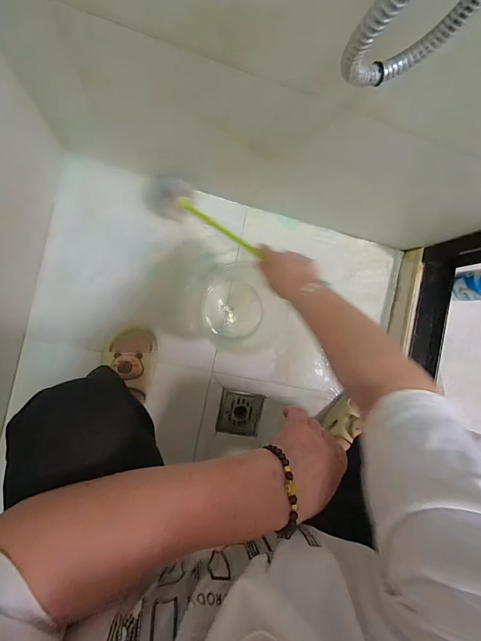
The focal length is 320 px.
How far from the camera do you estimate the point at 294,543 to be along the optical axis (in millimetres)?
260

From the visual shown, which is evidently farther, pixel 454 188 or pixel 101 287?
pixel 101 287

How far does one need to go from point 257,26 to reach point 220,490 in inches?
16.98

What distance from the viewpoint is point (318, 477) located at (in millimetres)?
285

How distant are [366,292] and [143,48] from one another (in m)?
0.659

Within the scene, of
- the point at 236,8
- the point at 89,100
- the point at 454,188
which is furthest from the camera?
the point at 454,188

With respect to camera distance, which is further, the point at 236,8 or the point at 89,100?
the point at 89,100

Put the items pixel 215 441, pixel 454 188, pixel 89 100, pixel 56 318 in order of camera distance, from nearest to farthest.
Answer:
pixel 89 100 < pixel 454 188 < pixel 56 318 < pixel 215 441

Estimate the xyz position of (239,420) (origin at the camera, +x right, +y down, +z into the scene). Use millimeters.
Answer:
(-3, 233, 757)

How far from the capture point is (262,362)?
0.766 meters

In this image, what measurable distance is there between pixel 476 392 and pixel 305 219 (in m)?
0.641

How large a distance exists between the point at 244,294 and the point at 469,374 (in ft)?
2.046

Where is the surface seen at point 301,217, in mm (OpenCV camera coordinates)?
(147, -247, 780)

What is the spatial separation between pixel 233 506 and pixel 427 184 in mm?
642

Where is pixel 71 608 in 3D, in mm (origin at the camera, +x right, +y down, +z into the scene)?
(-109, 186, 209)

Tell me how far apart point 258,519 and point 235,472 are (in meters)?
0.037

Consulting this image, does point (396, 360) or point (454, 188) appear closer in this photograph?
point (396, 360)

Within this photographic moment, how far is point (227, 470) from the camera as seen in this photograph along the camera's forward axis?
0.246 metres

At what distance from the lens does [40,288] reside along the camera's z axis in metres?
0.663

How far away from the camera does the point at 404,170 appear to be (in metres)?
0.592

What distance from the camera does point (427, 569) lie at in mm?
187

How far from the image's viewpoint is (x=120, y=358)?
641mm

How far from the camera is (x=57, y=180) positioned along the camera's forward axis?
0.652 meters
